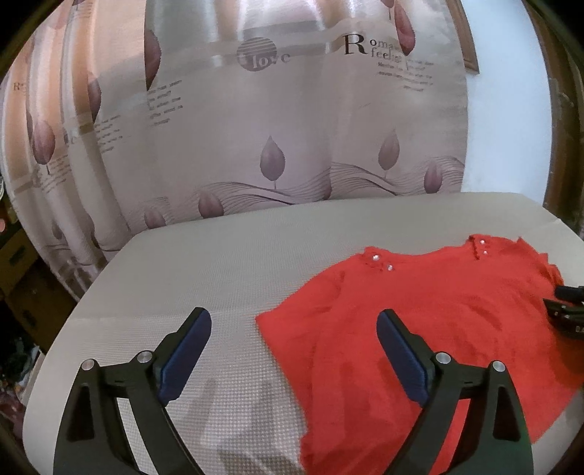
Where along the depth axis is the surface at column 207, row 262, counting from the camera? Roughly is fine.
about 33 centimetres
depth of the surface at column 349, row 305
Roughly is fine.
about 22 centimetres
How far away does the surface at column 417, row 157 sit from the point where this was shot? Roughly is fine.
about 40 centimetres
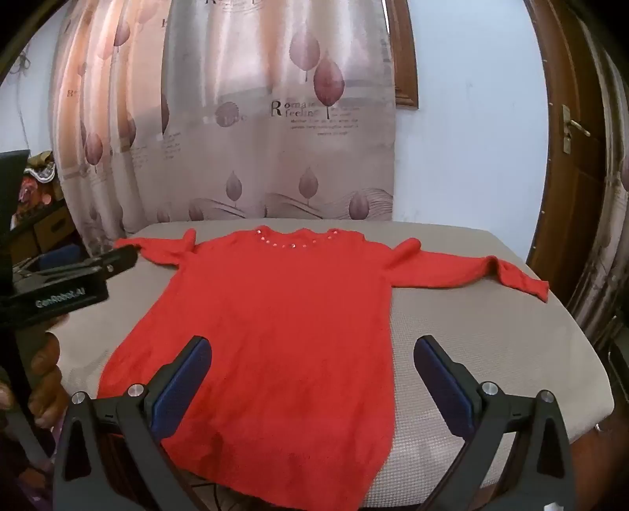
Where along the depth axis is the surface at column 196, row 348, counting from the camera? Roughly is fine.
about 9 centimetres
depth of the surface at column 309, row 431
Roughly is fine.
about 18 centimetres
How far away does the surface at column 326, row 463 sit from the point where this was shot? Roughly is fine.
about 15 centimetres
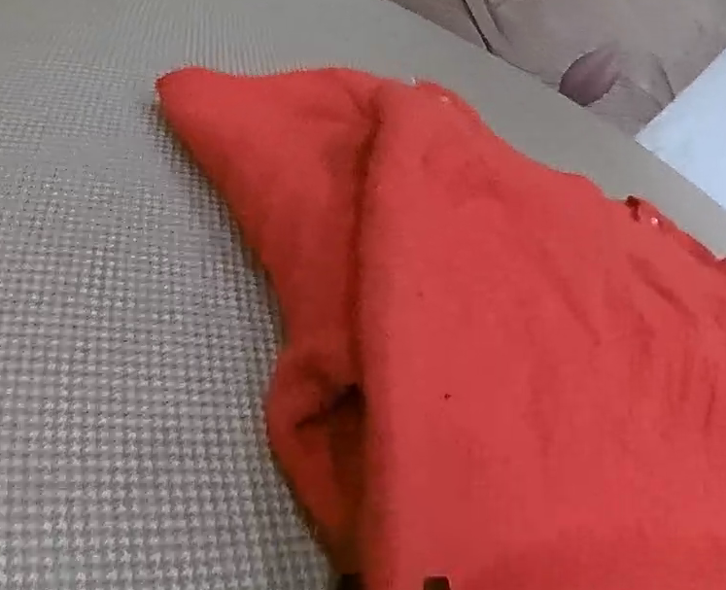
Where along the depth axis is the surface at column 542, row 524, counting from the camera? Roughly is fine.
about 14 centimetres
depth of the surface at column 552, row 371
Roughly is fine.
about 18 centimetres
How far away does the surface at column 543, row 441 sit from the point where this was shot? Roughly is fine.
about 16 centimetres
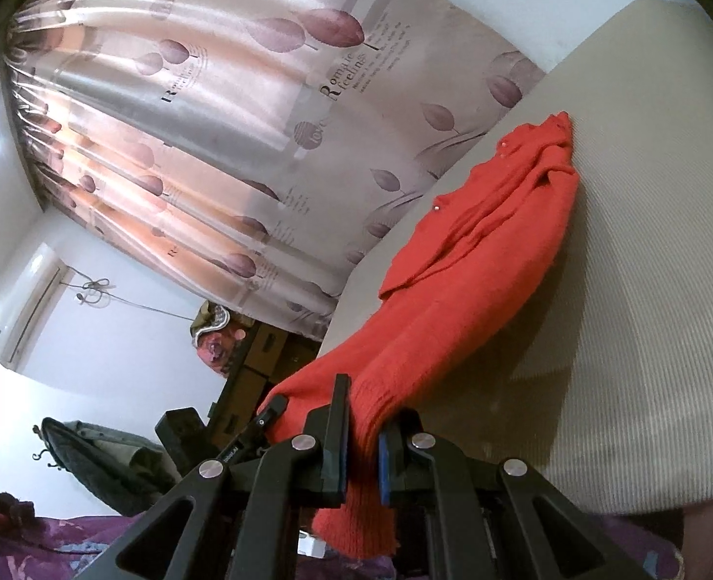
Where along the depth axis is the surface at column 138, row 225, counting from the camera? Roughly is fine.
about 120 centimetres
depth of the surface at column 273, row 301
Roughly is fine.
about 126 centimetres
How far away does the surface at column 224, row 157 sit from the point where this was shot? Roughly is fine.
about 73 centimetres
